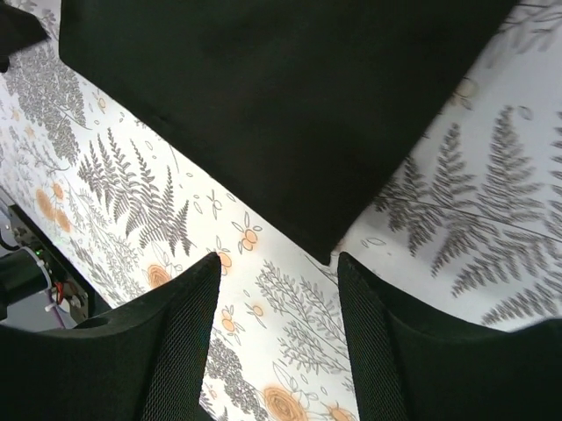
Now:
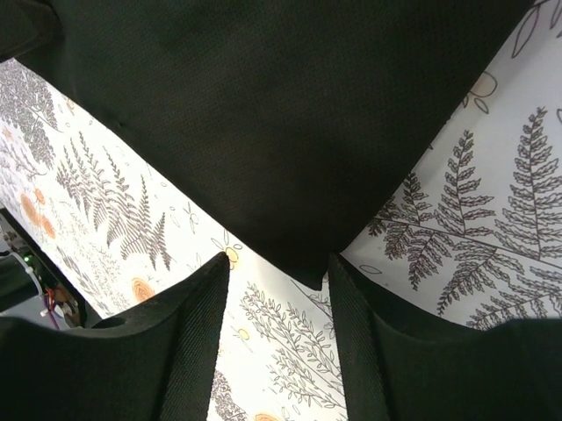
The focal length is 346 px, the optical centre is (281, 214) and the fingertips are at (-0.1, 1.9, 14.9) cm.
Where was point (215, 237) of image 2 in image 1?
[236, 221]
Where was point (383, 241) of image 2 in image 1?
[387, 216]
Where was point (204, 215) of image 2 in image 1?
[228, 200]
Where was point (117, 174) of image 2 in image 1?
[143, 166]
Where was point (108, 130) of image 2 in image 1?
[142, 125]
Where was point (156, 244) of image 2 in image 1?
[177, 231]
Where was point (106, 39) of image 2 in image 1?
[150, 47]
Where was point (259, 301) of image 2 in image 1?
[274, 277]
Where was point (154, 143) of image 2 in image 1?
[191, 134]
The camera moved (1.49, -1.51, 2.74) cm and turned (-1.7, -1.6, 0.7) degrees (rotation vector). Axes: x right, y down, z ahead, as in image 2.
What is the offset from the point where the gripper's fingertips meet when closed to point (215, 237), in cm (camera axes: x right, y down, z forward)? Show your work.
Match in image 1: (236, 221)
Lens distortion: small
With the camera's turn undone = (236, 221) rotated by (1.7, 1.6, -0.7) degrees = (246, 211)
Disparity in x = 246 - 215 = 31 px
Pixels from centre = 246 - 281 = -35 px
Depth = (focal length × move right - pixels from centre × move ahead) / disparity = (346 × 1.49 - (-35) × 2.74) / 31 = (515.54 - (-95.9)) / 31 = 611.44 / 31 = 19.7 cm
Right of the camera = (x - centre x) × depth / focal length = (215 - 281) × 19.7 / 346 = -3.8 cm
Down from the camera = (y - centre y) × depth / focal length = (237 - 214) × 19.7 / 346 = 1.3 cm
From the fingertips = (right, down, depth) - fingertips = (-3.8, 1.3, 19.7) - (-0.1, 1.9, 14.9) = (-3.7, -0.6, 4.8) cm
Between the fingers? no
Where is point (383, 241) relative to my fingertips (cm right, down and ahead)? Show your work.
Match in image 1: (387, 216)
Lens distortion: small
With the camera's turn undone = (387, 216) rotated by (1.7, 1.6, -0.7) degrees = (398, 204)
Disparity in y = 204 - 241 = -37 px
Pixels from centre = 204 - 214 = -10 px
Depth = (focal length × move down - pixels from centre × move ahead) / disparity = (346 × (-1.51) - (-10) × 2.74) / (-37) = (-522.46 - (-27.4)) / (-37) = -495.06 / (-37) = 13.4 cm
Right of the camera = (x - centre x) × depth / focal length = (383 - 281) × 13.4 / 346 = 4.0 cm
Down from the camera = (y - centre y) × depth / focal length = (241 - 214) × 13.4 / 346 = 1.0 cm
From the fingertips = (right, down, depth) - fingertips = (4.0, 1.0, 13.4) - (-0.1, 1.9, 14.9) = (4.1, -0.9, -1.5) cm
Between the fingers? maybe
